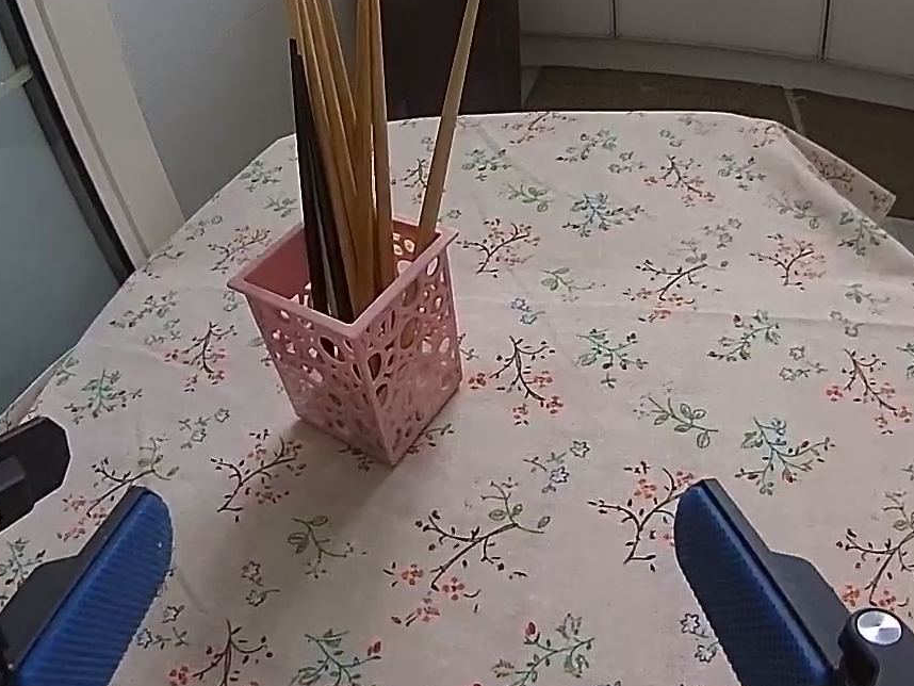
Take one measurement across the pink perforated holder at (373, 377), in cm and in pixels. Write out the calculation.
True size: about 9.4 cm
Opposite edges: (269, 351), (457, 336)
Size in the image = sqrt((457 - 269)^2 + (351 - 336)^2) = 189 px
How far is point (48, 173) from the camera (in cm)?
43.3
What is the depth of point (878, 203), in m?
0.50
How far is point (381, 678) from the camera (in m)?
0.25
